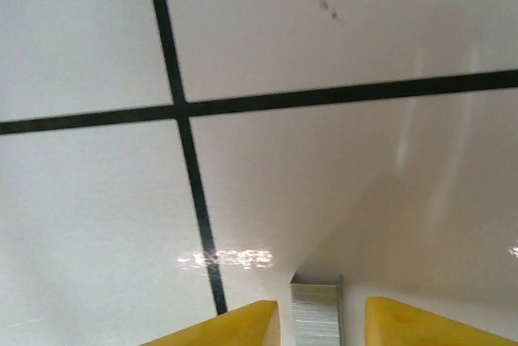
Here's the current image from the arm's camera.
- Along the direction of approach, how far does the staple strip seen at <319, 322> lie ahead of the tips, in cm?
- 1.2 cm.
